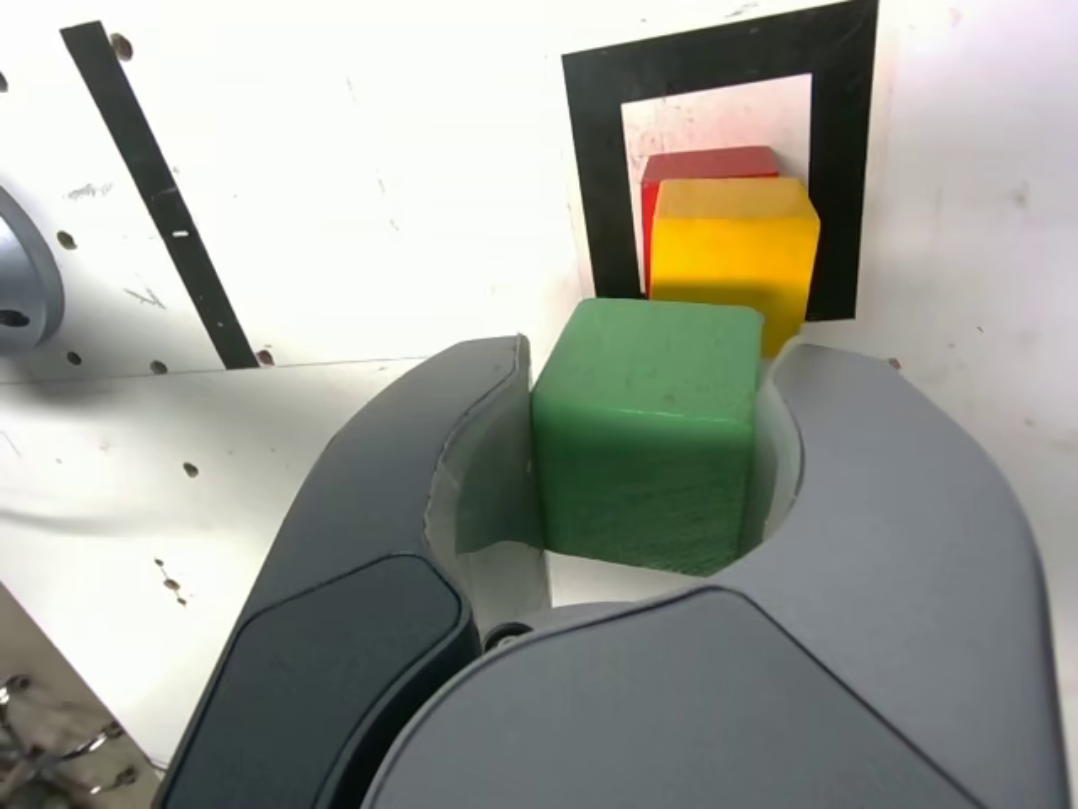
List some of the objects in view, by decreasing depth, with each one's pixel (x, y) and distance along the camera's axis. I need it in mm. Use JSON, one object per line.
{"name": "red block", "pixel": [735, 160], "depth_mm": 210}
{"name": "yellow block", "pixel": [735, 241], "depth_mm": 160}

